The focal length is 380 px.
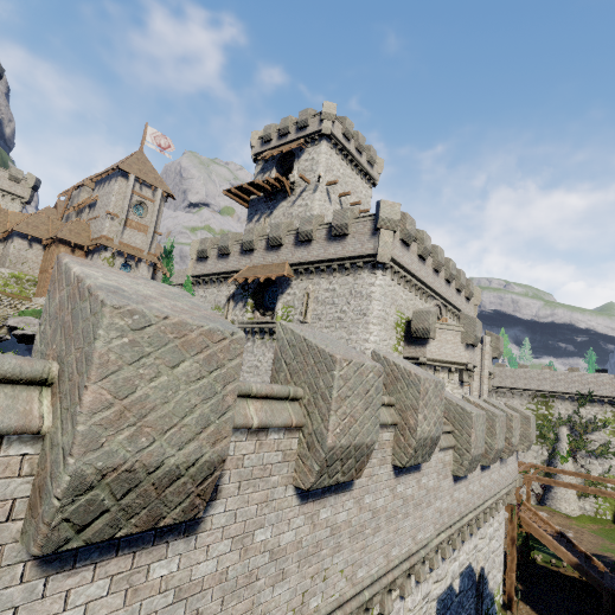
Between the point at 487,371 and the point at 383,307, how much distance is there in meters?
11.8

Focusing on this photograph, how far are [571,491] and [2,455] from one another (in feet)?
178

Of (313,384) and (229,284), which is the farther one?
(229,284)

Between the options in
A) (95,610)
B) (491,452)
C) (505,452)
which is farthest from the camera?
(505,452)

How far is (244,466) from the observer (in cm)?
443

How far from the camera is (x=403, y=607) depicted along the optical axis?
28.5ft

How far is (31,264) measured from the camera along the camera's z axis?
4328cm

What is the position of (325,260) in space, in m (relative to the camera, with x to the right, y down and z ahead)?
(1.32, -3.27, 26.41)

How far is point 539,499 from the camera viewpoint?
4322cm

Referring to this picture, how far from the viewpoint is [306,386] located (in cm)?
529

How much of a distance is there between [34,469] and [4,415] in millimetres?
490

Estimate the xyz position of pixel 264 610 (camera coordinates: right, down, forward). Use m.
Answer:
(-0.52, 3.75, 4.60)

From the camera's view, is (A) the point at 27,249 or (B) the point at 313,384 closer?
(B) the point at 313,384

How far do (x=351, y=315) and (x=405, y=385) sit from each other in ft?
55.8

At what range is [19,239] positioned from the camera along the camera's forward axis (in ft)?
140

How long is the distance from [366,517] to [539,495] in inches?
1949

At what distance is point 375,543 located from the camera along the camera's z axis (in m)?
6.72

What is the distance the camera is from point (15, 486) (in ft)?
9.22

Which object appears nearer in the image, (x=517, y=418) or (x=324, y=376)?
(x=324, y=376)

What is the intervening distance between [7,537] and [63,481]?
0.66m

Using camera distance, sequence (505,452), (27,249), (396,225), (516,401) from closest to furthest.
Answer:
(505,452), (396,225), (27,249), (516,401)

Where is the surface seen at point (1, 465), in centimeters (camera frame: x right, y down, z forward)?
(-212, 110, 276)

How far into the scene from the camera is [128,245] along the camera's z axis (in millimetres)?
45128
